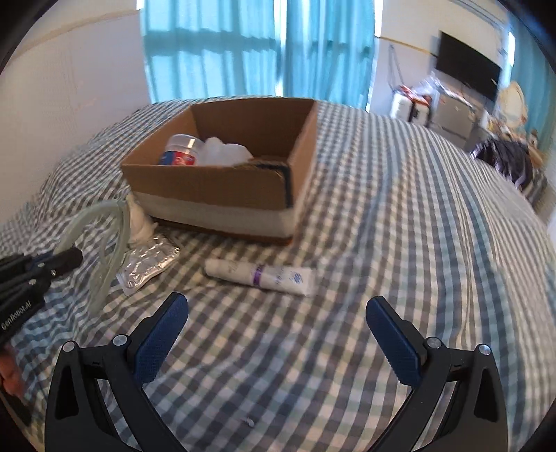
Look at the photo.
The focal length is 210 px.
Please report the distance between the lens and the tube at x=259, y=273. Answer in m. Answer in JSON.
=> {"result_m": 0.207}
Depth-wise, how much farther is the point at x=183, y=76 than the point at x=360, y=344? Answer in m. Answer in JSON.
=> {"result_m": 0.692}
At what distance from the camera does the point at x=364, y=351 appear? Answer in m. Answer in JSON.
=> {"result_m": 0.146}
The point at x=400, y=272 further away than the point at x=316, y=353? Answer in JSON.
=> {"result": true}
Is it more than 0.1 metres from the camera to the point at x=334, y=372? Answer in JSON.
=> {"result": true}
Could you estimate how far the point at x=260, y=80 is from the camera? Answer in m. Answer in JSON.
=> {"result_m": 1.494}
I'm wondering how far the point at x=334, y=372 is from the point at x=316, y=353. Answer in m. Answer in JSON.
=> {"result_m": 0.022}
